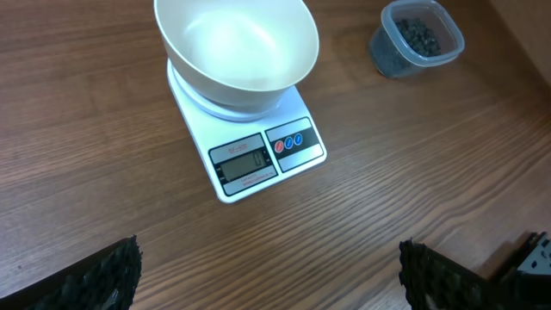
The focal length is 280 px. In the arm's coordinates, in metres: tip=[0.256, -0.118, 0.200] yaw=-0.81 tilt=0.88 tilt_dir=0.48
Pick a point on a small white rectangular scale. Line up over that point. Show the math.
Small white rectangular scale: pixel (255, 151)
Where the gripper would land: (205, 262)
Offset right in the picture ≈ 0.042 m
Offset up in the picture ≈ 0.121 m
Picture right, in the arm's axes = (cos(yaw), sin(yaw)) = (cos(-0.81), sin(-0.81)) = (0.689, -0.724)
Picture up, in the arm's axes = (-sin(yaw), cos(yaw)) = (0.724, 0.689)
Move = offset right × picture right + offset up × picture up = 0.042 × (0.689, -0.724) + 0.121 × (0.724, 0.689) = (0.117, 0.053) m
New position = tip + move = (0.256, -0.118) + (0.117, 0.053) = (0.373, -0.065) m
Length of the move = √(0.117² + 0.053²) = 0.128 m
Already lined up (within 0.02 m)? 0.128 ≥ 0.02, so no
